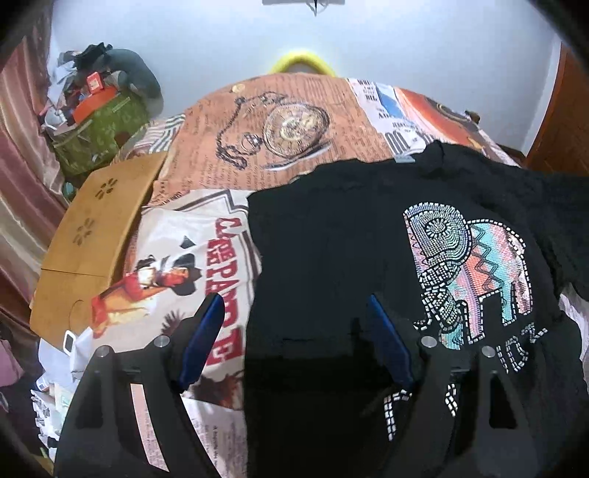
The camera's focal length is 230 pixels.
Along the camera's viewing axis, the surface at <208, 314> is 9.0 centimetres out.
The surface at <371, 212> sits 20.4 centimetres from the camera.
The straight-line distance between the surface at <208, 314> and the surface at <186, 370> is 3.1 centimetres.
